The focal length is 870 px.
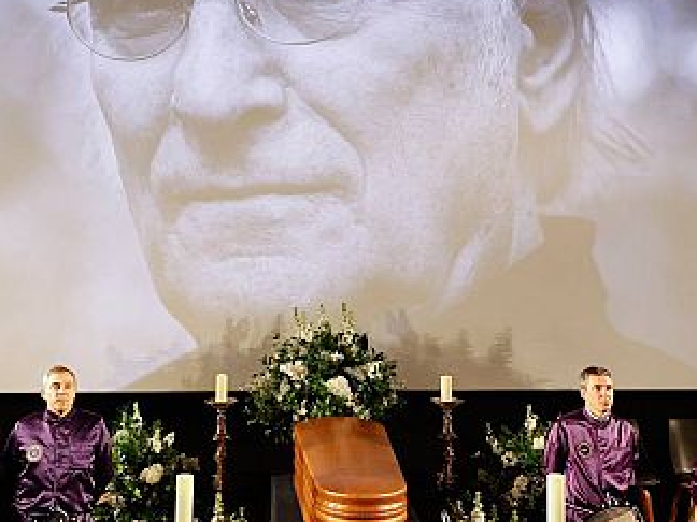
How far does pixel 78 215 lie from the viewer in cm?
680

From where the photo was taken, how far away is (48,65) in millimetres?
6917

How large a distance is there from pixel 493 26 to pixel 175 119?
262cm

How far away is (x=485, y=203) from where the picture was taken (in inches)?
271

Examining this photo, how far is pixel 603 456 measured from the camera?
513cm

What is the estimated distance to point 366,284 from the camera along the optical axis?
6.77 metres

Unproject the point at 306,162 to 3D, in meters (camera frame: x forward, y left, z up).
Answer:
(6.87, 0.33, 0.77)

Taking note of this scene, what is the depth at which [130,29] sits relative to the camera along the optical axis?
6.96m

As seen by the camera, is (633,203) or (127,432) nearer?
(127,432)

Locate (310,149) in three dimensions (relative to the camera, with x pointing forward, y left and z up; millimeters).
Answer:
(6875, 300, 874)

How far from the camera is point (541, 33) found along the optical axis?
7.05 metres

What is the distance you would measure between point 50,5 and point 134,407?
11.2 feet

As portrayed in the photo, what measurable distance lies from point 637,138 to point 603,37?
2.76 feet

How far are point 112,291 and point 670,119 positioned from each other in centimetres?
455

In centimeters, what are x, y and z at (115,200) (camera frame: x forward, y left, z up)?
(682, 184, 47)

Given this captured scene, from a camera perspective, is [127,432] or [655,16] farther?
[655,16]

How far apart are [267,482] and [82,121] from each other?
320 centimetres

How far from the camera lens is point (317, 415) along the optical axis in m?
5.12

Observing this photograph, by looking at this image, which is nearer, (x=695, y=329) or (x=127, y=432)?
(x=127, y=432)

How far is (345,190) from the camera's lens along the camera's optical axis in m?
6.84

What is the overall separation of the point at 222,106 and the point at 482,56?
6.83 feet
